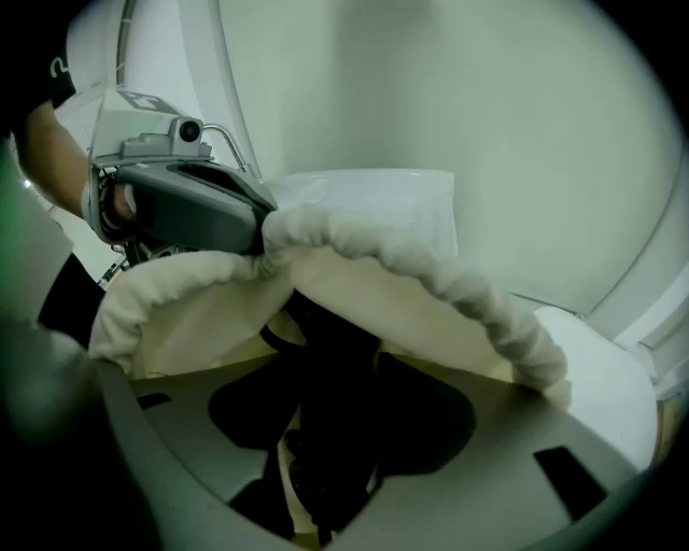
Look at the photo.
the point at (214,207) z distance from camera - 5.6 centimeters.
depth to the point at (368,189) - 32.5 centimeters.
the point at (383,209) distance from the point at (417,191) - 7.6 centimeters.
the point at (383,209) distance to camera - 30.6 centimeters.
the point at (369,186) distance from viewpoint - 32.3 centimeters.
